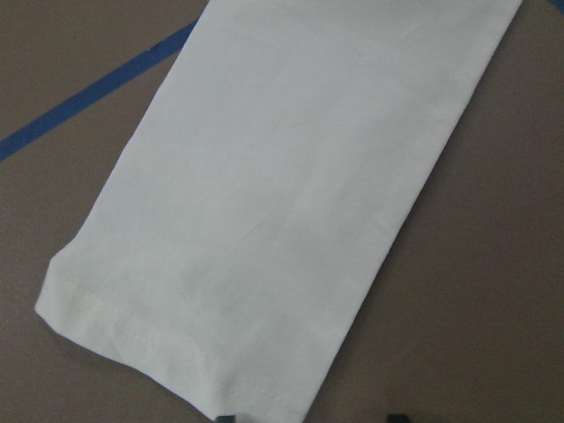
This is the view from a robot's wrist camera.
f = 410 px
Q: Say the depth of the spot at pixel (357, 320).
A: about 16.0 centimetres
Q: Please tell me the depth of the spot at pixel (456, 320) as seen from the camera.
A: about 15.6 centimetres
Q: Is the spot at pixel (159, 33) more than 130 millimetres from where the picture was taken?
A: yep
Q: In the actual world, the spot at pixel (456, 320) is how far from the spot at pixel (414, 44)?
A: about 11.8 centimetres
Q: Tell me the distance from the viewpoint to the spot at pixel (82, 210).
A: about 18.4 centimetres
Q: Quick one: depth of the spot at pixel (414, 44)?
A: about 18.1 centimetres
